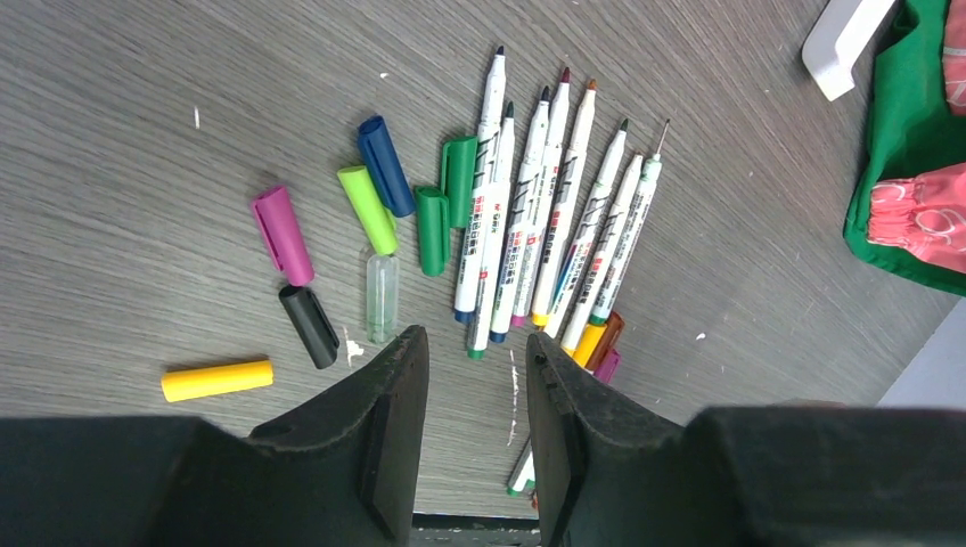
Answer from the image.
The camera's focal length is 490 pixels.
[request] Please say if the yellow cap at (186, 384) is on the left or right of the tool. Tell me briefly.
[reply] I'm going with left.
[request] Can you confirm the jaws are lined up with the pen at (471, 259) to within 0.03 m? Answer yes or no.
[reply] no
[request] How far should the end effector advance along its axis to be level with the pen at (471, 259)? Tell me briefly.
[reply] Roughly 0.08 m ahead of the tips.
